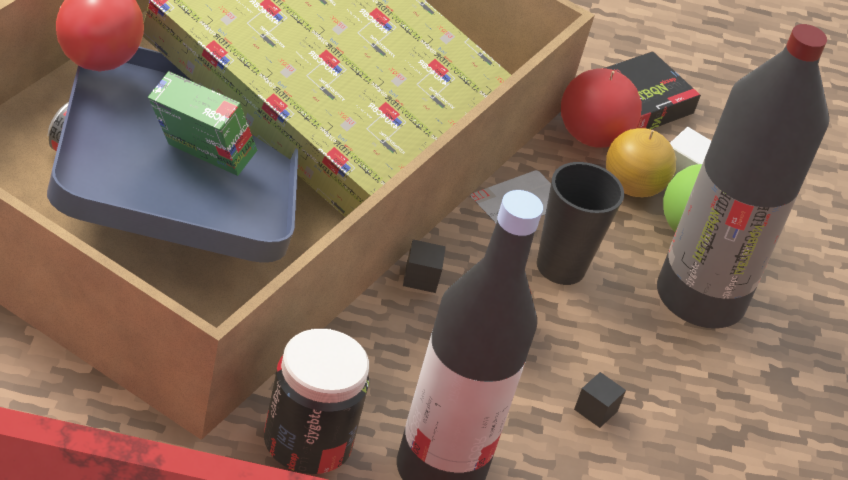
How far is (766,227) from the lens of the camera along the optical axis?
1.683 meters

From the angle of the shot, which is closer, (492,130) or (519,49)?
(492,130)

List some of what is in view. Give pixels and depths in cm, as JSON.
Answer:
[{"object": "cube", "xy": [599, 399], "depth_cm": 163.7}, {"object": "box", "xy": [203, 123], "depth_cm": 164.4}]

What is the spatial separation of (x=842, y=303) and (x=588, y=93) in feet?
1.044

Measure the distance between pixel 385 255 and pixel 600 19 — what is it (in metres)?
0.503

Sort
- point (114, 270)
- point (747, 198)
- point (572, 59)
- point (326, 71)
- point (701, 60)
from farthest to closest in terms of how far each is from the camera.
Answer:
point (701, 60)
point (572, 59)
point (326, 71)
point (747, 198)
point (114, 270)

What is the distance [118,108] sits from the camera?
1747 millimetres

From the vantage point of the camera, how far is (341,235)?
5.217ft

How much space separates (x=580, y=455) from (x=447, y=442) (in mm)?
165

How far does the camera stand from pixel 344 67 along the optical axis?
1.778m

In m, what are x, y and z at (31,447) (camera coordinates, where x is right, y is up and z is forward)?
(-0.232, -0.122, 1.128)

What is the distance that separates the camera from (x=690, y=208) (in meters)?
1.716

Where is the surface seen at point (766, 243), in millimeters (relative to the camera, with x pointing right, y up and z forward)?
(305, -3, 1702)

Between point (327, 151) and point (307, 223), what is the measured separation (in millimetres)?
76

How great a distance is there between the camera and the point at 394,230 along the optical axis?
1.700m

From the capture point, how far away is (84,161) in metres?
1.660

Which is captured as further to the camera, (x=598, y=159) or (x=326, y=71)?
(x=598, y=159)

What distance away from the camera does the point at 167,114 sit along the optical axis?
5.484 feet
